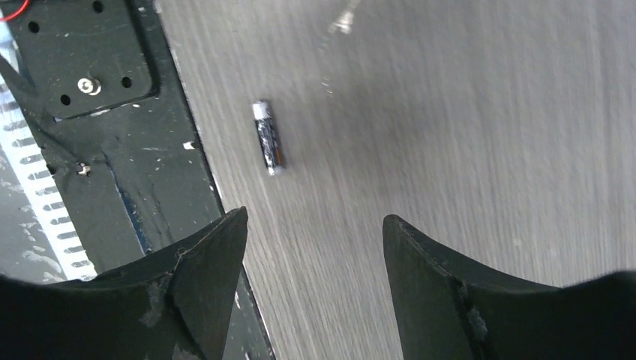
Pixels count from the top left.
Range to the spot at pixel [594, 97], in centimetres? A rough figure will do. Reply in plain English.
The distance between the lens and the spot at pixel [594, 97] is 17 cm.
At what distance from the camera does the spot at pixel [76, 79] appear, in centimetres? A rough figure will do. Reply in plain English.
From where the picture was taken, the spot at pixel [76, 79] is about 18 cm away.
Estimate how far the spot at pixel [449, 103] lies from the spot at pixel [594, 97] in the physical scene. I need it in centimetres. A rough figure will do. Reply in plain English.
The distance separating the spot at pixel [594, 97] and the spot at pixel [449, 103] is roughly 8 cm.
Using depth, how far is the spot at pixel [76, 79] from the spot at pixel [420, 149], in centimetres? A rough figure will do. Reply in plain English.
The direct distance between the spot at pixel [76, 79] and the spot at pixel [420, 149] works out to 20 cm.
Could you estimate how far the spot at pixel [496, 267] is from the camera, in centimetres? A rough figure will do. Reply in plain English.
In this image, the depth of the spot at pixel [496, 267] is roughly 20 cm.
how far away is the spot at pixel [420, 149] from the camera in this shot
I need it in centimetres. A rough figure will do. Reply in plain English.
Along the camera's viewing axis, the spot at pixel [420, 149] is 19 cm out.
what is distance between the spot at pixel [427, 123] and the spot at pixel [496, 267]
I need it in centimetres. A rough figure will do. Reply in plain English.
The actual distance between the spot at pixel [427, 123] and the spot at pixel [496, 267] is close to 10 cm.
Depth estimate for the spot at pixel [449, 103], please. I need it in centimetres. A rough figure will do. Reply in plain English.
Measured from the camera, the spot at pixel [449, 103] is 18 cm away.
